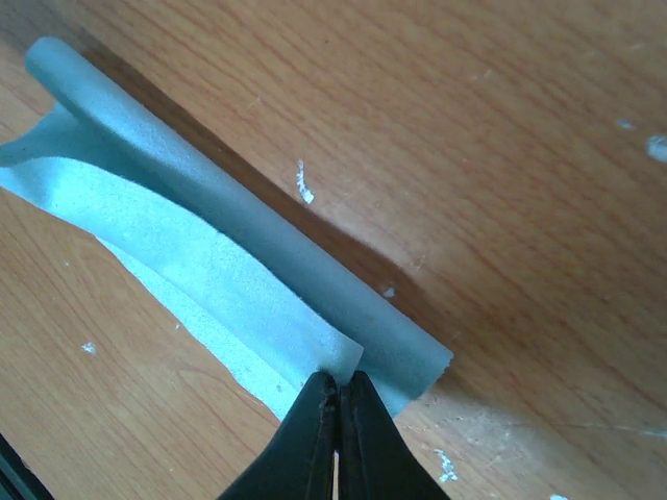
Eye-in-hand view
Of the two, the point at (242, 195) and the point at (575, 78), which one is farther back?

point at (242, 195)

Length of the straight line joining the point at (242, 195) and the cloth @ (208, 260)? Give it in centimetres. Just the number.

1.9

Tell me which of the cloth @ (208, 260) and the point at (549, 170) sits nearer to the lens.

point at (549, 170)

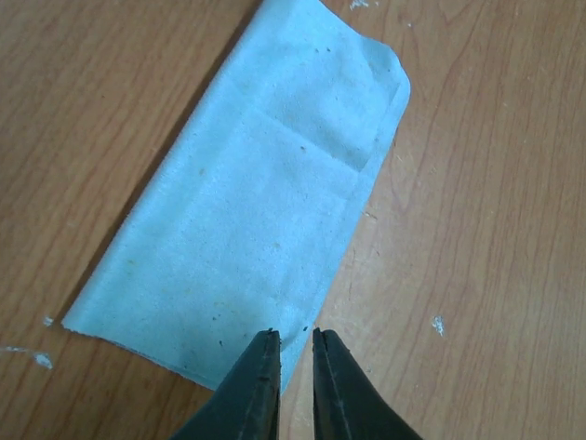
Of the two, the point at (447, 159) and the cloth @ (248, 210), which one is farther back?

point at (447, 159)

Length of the straight line joining the point at (447, 159) and the cloth @ (248, 210)? Give it in centimetres. Just the number.

8.8

